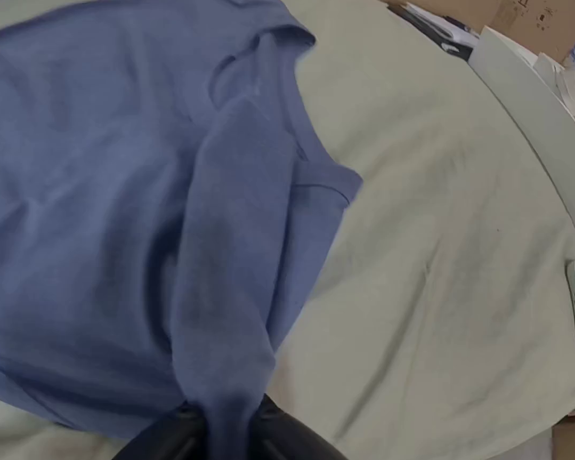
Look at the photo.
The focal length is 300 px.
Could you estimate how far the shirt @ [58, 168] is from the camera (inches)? 5.6 in from the camera.
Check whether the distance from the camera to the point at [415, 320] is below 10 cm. nope
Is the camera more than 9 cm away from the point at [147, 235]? yep
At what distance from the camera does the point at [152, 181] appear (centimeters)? It's roughly 14.3 cm from the lens.
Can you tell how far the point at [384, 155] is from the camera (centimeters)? The point at [384, 155] sits about 18.9 cm away.
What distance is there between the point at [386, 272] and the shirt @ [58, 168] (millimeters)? roughly 192 mm
